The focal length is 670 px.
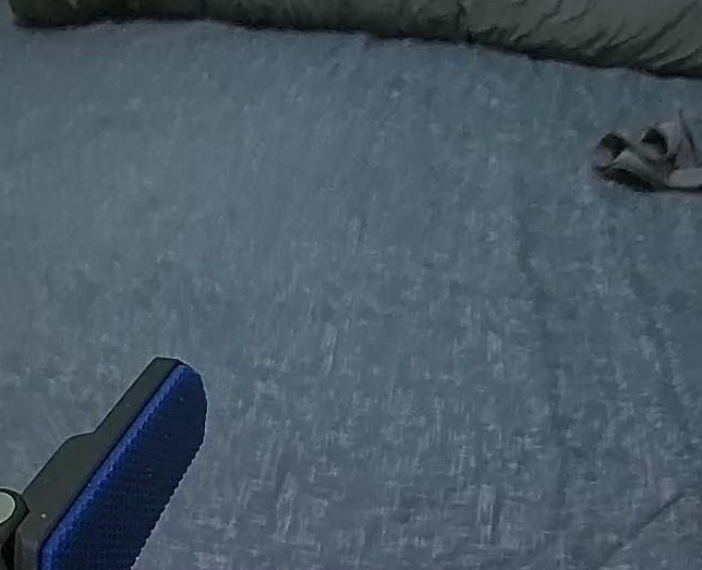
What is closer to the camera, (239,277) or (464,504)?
(464,504)

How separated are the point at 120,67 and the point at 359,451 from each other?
691mm

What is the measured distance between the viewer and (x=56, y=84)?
0.875 meters

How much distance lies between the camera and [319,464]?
1.547 ft

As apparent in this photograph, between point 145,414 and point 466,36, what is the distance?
3.115 feet

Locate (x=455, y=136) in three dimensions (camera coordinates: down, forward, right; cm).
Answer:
(-17.8, 79.1, 12.4)

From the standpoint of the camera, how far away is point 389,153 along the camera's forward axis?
765mm

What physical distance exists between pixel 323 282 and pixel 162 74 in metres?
0.464

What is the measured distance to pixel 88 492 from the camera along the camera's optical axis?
0.084 meters

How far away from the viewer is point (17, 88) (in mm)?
865

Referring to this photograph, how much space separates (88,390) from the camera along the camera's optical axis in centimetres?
51.7

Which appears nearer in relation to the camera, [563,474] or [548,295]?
[563,474]

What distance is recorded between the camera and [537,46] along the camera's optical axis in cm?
91.6

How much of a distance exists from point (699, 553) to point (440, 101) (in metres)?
0.634

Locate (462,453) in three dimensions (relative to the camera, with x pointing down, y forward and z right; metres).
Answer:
(0.124, 0.475, 0.076)

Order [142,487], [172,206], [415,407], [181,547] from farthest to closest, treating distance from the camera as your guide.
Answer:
[172,206] → [415,407] → [181,547] → [142,487]

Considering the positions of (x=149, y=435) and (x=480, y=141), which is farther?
(x=480, y=141)

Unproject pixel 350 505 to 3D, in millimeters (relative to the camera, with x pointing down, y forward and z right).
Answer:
(151, 448, -5)

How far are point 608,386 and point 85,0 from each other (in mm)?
958

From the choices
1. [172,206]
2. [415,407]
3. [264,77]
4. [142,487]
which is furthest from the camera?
[264,77]

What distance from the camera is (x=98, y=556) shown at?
3.28 inches

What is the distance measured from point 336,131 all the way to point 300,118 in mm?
52

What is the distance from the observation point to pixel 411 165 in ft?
2.458
